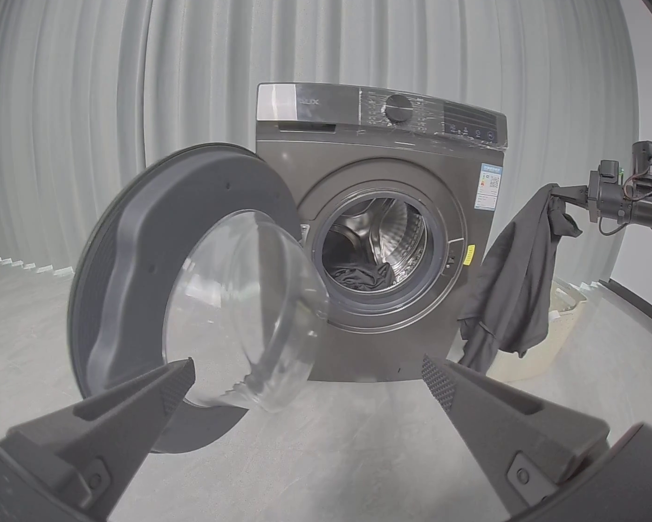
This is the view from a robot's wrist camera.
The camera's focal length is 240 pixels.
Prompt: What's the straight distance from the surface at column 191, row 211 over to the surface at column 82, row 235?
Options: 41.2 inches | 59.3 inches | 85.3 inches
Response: 59.3 inches

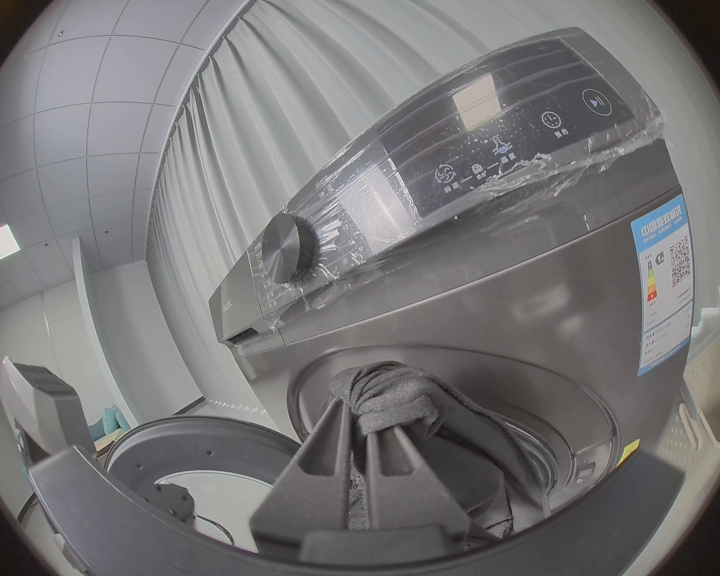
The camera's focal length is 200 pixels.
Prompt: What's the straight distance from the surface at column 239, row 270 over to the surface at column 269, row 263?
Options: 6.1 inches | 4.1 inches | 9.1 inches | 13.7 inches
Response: 4.1 inches

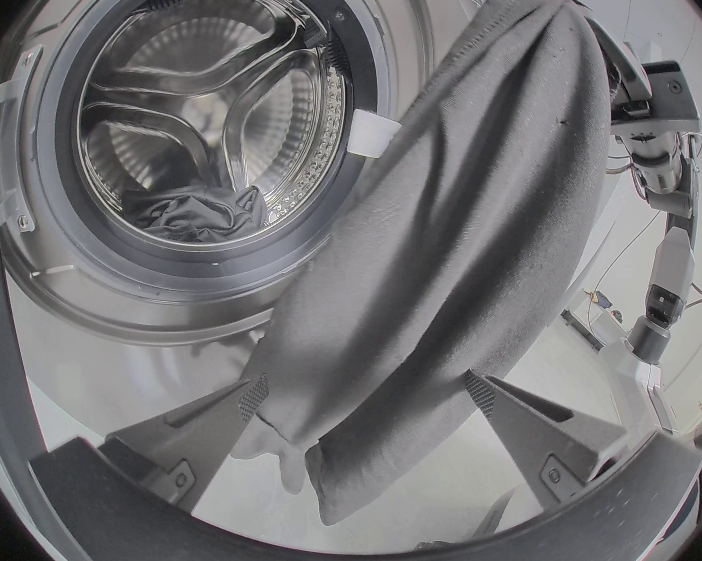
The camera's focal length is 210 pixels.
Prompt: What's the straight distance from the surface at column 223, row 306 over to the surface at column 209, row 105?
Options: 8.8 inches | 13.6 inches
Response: 13.6 inches

